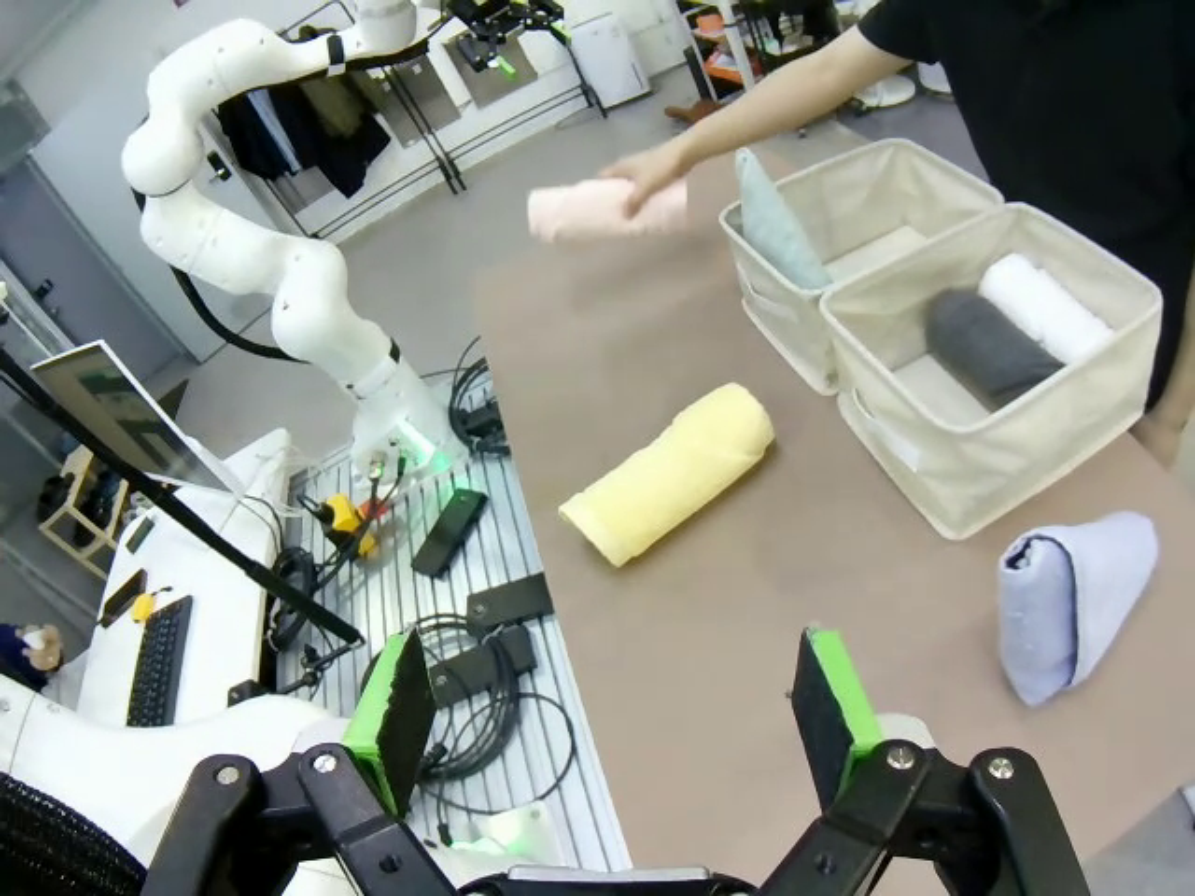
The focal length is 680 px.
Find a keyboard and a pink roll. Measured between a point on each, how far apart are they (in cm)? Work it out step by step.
Keyboard: at (163, 643), depth: about 97.7 cm
Pink roll: at (587, 210), depth: about 92.4 cm
Gap across the image: about 99.7 cm
Depth gap = 97.7 - 92.4 = 5.3 cm
Total distance = sqrt(gap across the image^2 + depth gap^2) = sqrt(99.7^2 + 5.3^2) = 99.8 cm
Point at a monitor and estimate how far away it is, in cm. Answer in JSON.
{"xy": [88, 381], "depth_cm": 92.6}
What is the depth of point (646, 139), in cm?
340.3
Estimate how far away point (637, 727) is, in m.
0.563
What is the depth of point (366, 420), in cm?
107.3
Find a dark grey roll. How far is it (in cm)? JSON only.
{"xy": [977, 344], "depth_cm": 57.7}
